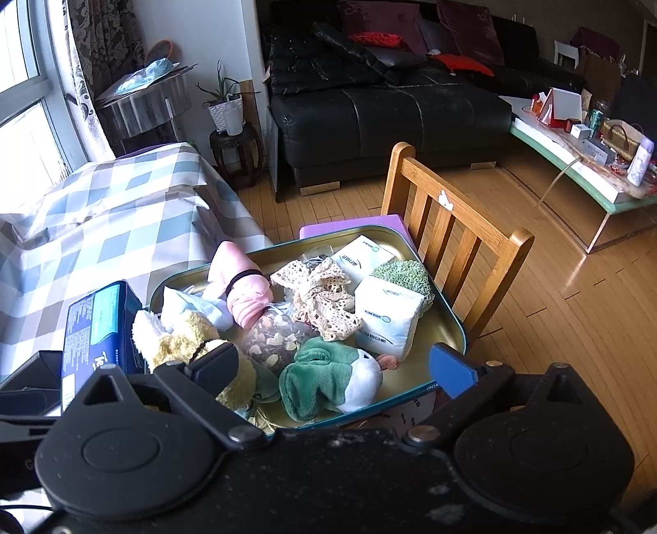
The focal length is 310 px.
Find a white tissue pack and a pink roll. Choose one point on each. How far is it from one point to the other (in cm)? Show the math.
White tissue pack: pixel (389, 308), depth: about 22.3 cm
Pink roll: pixel (249, 295), depth: about 27.7 cm
Offset in the image plane: about 11.9 cm
Depth offset = 27.7 - 22.3 = 5.4 cm
Straight-line distance = sqrt(offset in the image plane^2 + depth offset^2) = sqrt(11.9^2 + 5.4^2) = 13.1 cm
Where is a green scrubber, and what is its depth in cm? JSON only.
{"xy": [409, 275], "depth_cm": 27.0}
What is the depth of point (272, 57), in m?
0.929
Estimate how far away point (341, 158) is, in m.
1.009
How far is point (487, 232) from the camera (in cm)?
28.8
